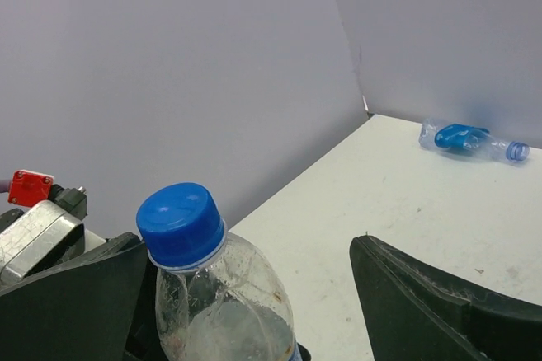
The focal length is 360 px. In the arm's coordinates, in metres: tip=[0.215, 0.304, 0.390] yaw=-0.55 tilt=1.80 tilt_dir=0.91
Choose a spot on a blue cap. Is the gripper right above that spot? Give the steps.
Blue cap: pixel (178, 218)
Spot straight below the gripper: (252, 248)
Gap right in the picture: about -0.010 m
Gap up in the picture: about -0.017 m (as if seen from straight overhead; perspective puts the point's pixel above the landing spot)
Picture right, in the arm's axes = (cos(yaw), sin(yaw)) = (cos(-0.55), sin(-0.55)) = (0.853, -0.523)
Picture up, in the arm's axes = (-sin(yaw), cos(yaw)) = (0.523, 0.853)
Move = gap right * picture right + gap up * picture up = -0.010 * (0.853, -0.523) + (-0.017) * (0.523, 0.853) = (-0.017, -0.009) m
Target = tip + move = (0.215, 0.304) + (-0.017, -0.009) = (0.198, 0.295) m
Distance to move = sqrt((-0.017)^2 + (-0.009)^2) = 0.019 m
Lined up (within 0.02 m)? 0.019 < 0.02, so yes
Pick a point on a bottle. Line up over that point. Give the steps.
Bottle: pixel (224, 317)
Spot straight below the gripper: (252, 248)
Gap right in the picture: about -0.015 m
Gap up in the picture: about -0.025 m
Picture right, in the arm's axes = (cos(yaw), sin(yaw)) = (cos(-0.55), sin(-0.55)) = (0.853, -0.523)
Picture up, in the arm's axes = (-sin(yaw), cos(yaw)) = (0.523, 0.853)
Move = gap right * picture right + gap up * picture up = -0.015 * (0.853, -0.523) + (-0.025) * (0.523, 0.853) = (-0.026, -0.013) m
Target = tip + move = (0.215, 0.304) + (-0.026, -0.013) = (0.189, 0.291) m
Distance to move = sqrt((-0.026)^2 + (-0.013)^2) = 0.029 m
Lined up before the move (within 0.02 m)? 0.029 >= 0.02, so no
